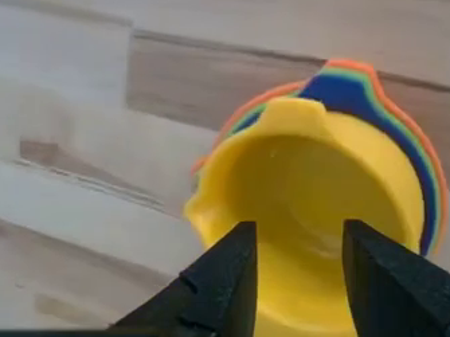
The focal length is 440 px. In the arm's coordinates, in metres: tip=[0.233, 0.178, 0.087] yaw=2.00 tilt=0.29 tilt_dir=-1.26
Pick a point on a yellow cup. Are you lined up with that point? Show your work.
Yellow cup: at (310, 171)
Where the gripper would land: (332, 174)
Gap right in the image ≈ -0.008 m
Gap up in the image ≈ 0.000 m
Image right, in the arm's axes = (cos(yaw), sin(yaw)) = (cos(2.00), sin(2.00)) = (-0.416, 0.909)
Image up, in the arm's axes = (-sin(yaw), cos(yaw)) = (-0.909, -0.416)
Move = gap right × image right + gap up × image up = -0.008 × (-0.416, 0.909) + 0.000 × (-0.909, -0.416) = (0.003, -0.007) m
New position = tip + move = (0.233, 0.178) + (0.003, -0.007) = (0.236, 0.171) m
Length of the move = √(0.003² + (-0.007)²) = 0.008 m
Lined up (within 0.02 m)? 0.008 < 0.02, so yes
